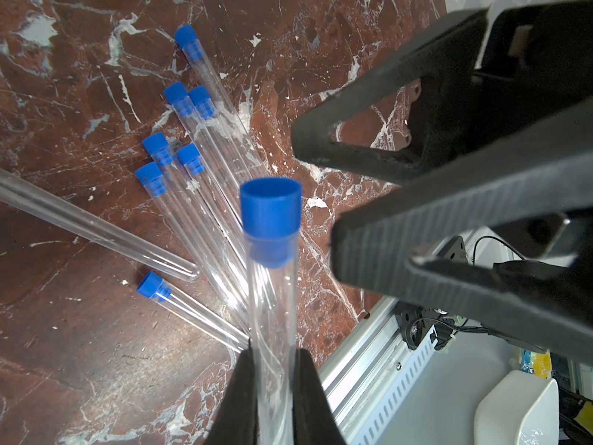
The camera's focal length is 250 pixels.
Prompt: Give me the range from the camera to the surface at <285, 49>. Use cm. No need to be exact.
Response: about 25 cm

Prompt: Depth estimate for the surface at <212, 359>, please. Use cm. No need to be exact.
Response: about 21 cm

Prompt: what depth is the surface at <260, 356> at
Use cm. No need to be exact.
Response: about 8 cm

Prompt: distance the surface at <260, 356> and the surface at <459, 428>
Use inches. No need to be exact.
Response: about 22 in

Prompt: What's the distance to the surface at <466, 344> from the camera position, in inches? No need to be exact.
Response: about 19 in

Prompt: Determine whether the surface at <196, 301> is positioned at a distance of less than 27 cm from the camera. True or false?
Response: true

